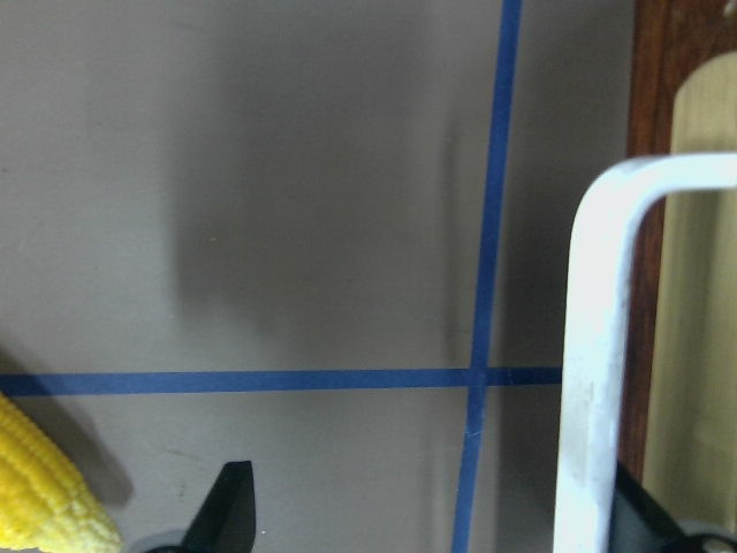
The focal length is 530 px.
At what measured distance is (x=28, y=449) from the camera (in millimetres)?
205

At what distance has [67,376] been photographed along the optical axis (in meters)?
0.23

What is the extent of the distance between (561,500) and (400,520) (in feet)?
0.55

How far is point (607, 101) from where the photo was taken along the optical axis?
0.893ft

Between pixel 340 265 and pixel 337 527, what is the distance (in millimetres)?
138

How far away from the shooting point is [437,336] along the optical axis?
0.894 ft

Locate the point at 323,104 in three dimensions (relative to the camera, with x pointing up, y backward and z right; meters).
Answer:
(0.078, -0.239, -0.022)

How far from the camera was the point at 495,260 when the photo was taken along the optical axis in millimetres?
273

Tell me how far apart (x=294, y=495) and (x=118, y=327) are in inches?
4.69

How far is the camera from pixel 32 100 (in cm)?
21.1

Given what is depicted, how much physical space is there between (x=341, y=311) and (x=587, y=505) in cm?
14.9

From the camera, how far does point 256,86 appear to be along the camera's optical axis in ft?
0.76

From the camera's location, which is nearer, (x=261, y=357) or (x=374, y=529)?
(x=261, y=357)

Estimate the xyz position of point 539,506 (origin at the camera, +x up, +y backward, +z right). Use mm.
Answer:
(-131, -307, 97)

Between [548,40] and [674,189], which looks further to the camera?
[548,40]

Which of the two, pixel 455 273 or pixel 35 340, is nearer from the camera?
pixel 35 340

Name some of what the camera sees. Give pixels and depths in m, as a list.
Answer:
- white metal handle (593, 346): 0.132 m

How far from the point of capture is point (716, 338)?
19.1cm
